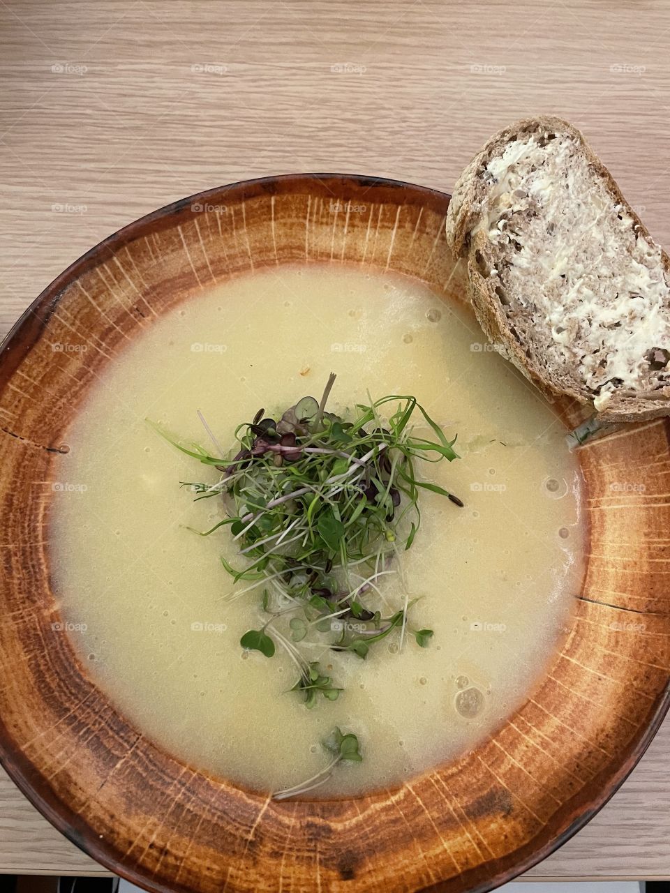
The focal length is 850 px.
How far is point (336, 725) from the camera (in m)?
0.273
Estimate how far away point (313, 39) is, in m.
0.312
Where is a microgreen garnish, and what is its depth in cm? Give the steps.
Location: (324, 523)
Edge pixels: (334, 376), (342, 756)
Span in pixels = sqrt((342 - 334)**2 + (756 - 376)**2) = 380 px
Physical span ~ 12.3 cm
Depth = focal length * physical span / span in pixels = 850 * 12.3 / 380 = 27.5 cm
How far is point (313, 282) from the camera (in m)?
0.290
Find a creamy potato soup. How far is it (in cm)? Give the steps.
Location: (204, 615)
Edge pixels: (54, 494), (580, 576)
Span in pixels = sqrt((580 - 54)**2 + (576 - 494)**2) = 532 px
Physical span ~ 17.6 cm
Depth = focal length * physical span / span in pixels = 850 * 17.6 / 532 = 28.1 cm
